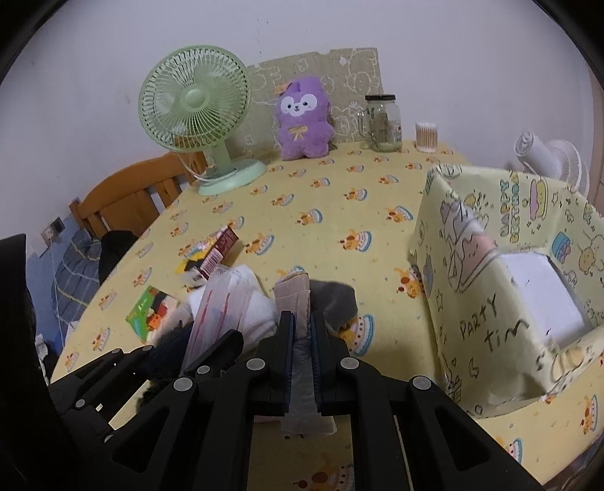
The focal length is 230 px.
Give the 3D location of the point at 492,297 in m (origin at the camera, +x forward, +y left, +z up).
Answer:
(0.067, -0.075, -0.015)

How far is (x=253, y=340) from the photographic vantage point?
0.498 ft

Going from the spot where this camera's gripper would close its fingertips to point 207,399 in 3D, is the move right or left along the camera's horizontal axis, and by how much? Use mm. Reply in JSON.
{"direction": "left", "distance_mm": 32}

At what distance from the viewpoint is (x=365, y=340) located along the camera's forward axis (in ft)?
0.538

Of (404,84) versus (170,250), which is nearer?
(170,250)

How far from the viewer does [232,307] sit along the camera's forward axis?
0.164 m

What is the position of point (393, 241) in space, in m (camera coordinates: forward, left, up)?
(0.242, -0.103, 0.021)

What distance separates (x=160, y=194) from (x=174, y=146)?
0.461 meters

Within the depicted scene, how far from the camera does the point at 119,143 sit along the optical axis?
59.9 cm

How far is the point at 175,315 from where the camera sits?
18.9 cm

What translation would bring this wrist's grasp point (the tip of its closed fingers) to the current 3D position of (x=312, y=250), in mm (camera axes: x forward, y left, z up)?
(128, -13, 47)

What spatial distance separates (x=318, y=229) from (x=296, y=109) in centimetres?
36.4

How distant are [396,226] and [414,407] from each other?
23.5 cm

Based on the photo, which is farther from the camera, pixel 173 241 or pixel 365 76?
pixel 365 76

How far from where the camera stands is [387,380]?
7.4 cm

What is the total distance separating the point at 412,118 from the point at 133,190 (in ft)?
3.276

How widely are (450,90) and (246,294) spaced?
72.1 centimetres

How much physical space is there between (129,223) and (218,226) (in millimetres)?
793

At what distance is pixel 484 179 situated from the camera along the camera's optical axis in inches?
5.23

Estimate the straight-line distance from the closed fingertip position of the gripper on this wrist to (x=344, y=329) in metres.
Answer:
0.060

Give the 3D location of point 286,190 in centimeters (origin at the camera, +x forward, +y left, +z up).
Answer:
(39.6, 2.5, 12.3)

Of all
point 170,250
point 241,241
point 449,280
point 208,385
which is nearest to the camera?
point 208,385

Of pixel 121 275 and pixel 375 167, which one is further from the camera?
pixel 375 167

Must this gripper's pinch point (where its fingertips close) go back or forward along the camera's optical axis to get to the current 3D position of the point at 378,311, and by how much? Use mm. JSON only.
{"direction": "forward", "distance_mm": 52}

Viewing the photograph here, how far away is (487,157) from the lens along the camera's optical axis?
1.675 feet

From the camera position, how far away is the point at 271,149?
2.053ft

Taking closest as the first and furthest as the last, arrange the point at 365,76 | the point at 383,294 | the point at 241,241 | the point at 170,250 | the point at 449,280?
the point at 449,280 < the point at 383,294 < the point at 241,241 < the point at 170,250 < the point at 365,76
